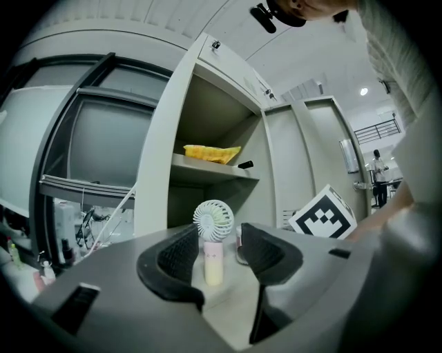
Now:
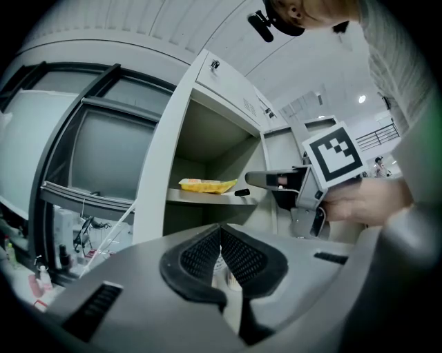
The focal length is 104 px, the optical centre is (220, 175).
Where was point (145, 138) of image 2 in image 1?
[143, 125]
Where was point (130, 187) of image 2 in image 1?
[130, 173]
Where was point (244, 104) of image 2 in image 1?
[245, 83]
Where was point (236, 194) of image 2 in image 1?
[239, 166]
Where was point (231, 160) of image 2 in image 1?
[232, 139]
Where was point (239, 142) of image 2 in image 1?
[240, 121]
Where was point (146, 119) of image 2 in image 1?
[144, 105]
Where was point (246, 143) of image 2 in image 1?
[247, 121]
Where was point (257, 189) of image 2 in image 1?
[259, 163]
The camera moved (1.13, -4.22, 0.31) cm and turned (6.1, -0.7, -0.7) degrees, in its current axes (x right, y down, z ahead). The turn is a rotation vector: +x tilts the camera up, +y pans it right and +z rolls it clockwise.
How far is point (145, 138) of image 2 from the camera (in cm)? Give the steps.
Match in image 1: (143, 125)
Lens distortion: too large to triangulate
Depth by eye ≈ 79.1 cm
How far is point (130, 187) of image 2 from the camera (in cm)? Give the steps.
Match in image 1: (130, 173)
Lens distortion: too large to triangulate
Depth by eye ≈ 66.6 cm
